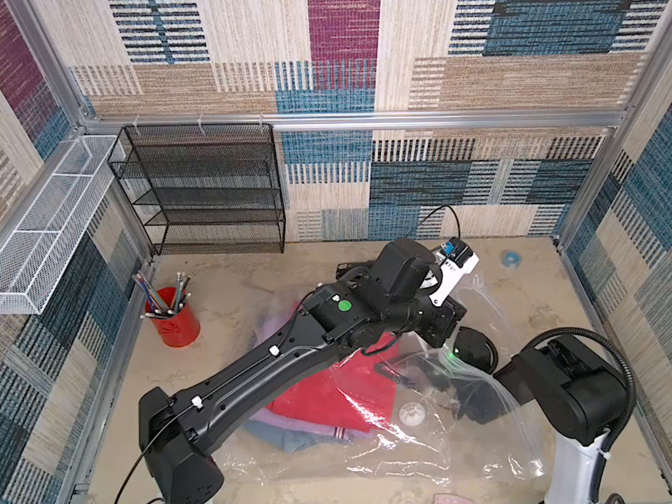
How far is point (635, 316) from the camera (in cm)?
98.7
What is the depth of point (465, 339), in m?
0.801
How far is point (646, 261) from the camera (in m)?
0.938
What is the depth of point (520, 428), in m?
0.679
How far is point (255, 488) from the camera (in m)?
0.832
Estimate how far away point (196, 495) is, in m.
0.459
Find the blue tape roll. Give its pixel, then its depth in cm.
(512, 260), 118.5 cm
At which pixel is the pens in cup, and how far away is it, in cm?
(180, 294), 94.0 cm
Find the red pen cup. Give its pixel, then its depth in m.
(181, 330), 0.986 m
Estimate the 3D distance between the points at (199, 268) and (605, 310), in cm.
106.1
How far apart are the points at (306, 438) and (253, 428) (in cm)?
10.8
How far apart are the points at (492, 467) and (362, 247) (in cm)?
67.5
